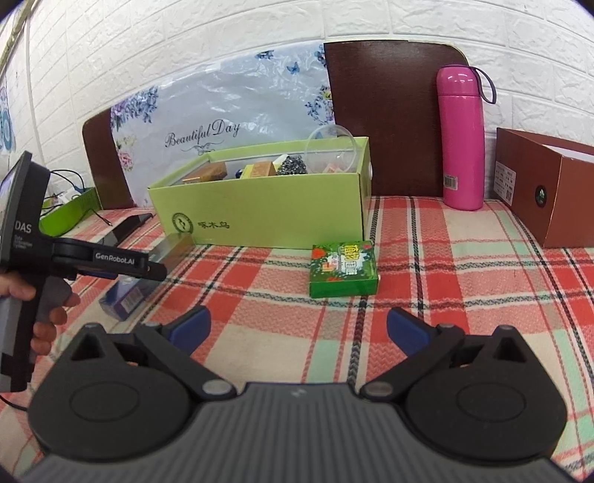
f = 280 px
Suppose a depth sensor read the green snack packet at (341, 269) as exactly as far away as the phone, and the reading for the phone was accurate. Was the reading for the green snack packet at (341, 269) too low or too high?

too high

When pixel columns are numbered from the right, which object has the smaller column index, the phone or the green snack packet at (341, 269)?

the green snack packet

As the camera sees it, on which side, left or right, is the phone free to be touched without a sideways swipe also catching the green snack packet at (341, 269)?

left

Switching sharp focus from the phone to the green snack packet at (341, 269), should the focus distance move farther or nearer?

nearer

